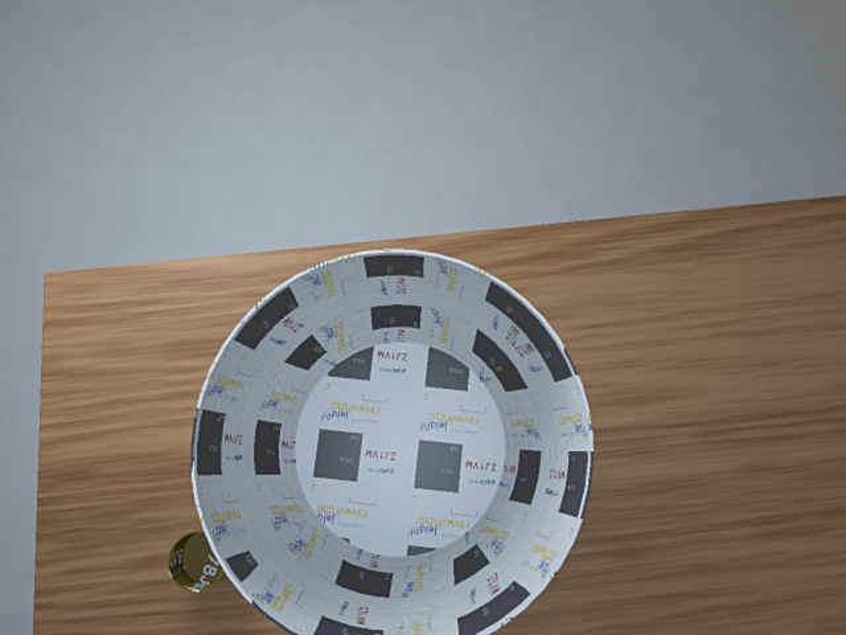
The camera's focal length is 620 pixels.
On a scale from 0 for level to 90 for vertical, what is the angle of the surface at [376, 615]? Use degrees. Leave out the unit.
80
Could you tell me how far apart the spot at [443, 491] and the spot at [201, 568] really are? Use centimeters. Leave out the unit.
20
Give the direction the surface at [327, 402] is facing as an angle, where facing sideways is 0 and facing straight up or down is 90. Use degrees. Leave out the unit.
90
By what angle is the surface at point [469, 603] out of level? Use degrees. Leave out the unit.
81
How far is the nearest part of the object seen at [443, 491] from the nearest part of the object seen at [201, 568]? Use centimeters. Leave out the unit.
5
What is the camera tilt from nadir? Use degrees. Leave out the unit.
13
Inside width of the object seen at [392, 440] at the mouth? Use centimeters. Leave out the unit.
23
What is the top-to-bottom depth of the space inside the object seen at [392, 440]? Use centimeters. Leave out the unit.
15
